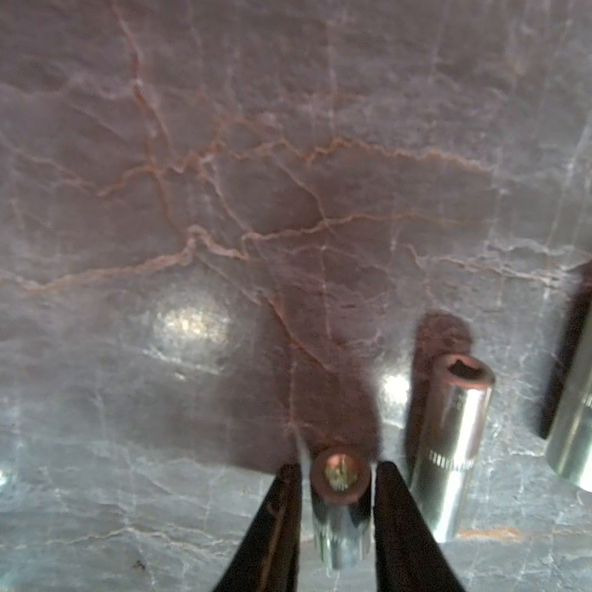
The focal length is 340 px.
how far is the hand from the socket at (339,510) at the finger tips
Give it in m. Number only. 0.010
